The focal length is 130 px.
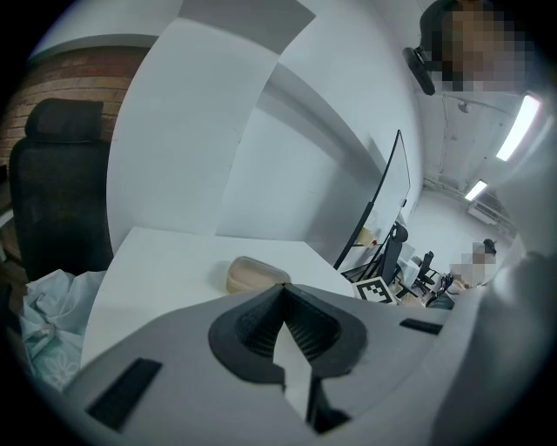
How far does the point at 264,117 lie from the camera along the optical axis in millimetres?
529

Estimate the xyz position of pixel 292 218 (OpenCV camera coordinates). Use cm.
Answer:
(8.8, -1.3, 89.5)

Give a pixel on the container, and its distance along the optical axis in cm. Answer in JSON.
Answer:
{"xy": [252, 274], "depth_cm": 35.8}

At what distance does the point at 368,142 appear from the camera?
719 millimetres

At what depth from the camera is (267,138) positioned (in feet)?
1.918

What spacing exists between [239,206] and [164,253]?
43.3 cm

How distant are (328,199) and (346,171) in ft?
0.934

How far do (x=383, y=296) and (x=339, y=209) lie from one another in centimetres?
105.5

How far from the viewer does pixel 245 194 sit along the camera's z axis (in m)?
0.662

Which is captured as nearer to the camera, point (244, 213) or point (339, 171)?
point (244, 213)

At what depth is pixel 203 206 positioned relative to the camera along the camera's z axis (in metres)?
0.408

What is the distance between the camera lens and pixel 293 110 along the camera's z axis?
571 mm

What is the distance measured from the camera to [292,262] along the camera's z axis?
1.701 ft

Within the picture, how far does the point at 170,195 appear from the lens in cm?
33.9

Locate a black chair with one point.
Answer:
(56,200)

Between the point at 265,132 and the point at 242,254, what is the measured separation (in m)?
0.565

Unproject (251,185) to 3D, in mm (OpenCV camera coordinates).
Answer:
(-149, -180, 653)

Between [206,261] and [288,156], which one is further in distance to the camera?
[288,156]

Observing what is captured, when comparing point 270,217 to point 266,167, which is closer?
point 266,167
